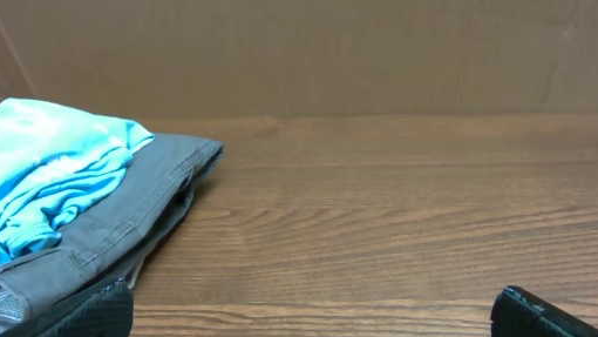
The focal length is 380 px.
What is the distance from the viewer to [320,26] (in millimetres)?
540

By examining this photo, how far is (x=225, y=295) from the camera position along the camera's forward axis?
311 mm

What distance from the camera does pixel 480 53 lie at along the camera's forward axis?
0.550m

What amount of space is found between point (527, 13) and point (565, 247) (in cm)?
35.1

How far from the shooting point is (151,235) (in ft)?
1.081

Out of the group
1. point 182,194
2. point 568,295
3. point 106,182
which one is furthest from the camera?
point 182,194

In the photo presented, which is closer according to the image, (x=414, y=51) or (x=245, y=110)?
(x=414, y=51)

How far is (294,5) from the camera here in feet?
1.725

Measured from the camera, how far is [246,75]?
0.585 metres

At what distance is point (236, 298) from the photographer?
0.308 m

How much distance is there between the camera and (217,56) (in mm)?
571

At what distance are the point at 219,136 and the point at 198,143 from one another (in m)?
0.159

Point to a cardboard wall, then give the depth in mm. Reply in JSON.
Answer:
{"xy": [350, 35], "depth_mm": 545}

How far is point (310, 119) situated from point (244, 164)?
16.3 centimetres

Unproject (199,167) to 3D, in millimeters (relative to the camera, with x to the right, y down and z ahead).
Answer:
(-100, -1, 390)

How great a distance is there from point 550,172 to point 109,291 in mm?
502

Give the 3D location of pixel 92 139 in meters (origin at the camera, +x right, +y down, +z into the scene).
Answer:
(-0.194, -0.028, 0.364)

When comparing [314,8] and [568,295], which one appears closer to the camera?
[568,295]
